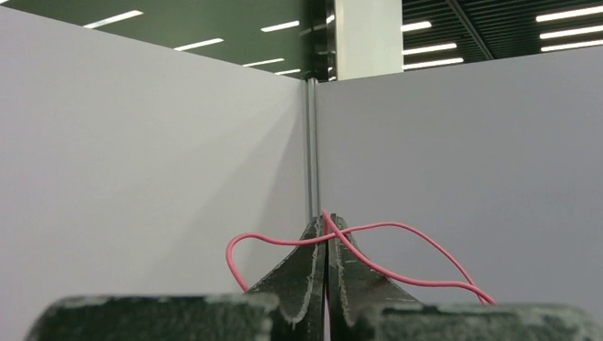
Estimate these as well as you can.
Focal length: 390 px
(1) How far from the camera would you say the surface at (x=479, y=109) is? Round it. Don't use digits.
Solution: Thirty-one inches.
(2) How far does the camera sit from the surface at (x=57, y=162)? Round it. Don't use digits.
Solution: Twenty-one inches.
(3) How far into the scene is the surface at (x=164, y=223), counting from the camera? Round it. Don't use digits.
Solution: Twenty-six inches.
